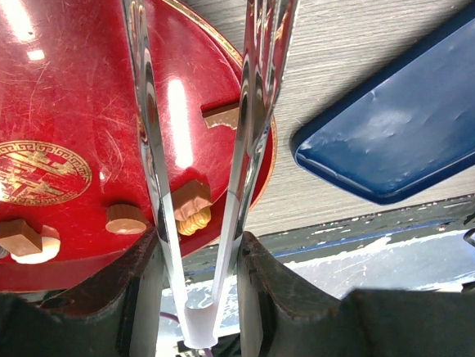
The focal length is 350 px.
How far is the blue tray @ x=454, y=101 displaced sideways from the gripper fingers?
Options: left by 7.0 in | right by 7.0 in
right by 7.0 in
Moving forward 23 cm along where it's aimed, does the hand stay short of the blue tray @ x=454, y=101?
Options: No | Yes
No
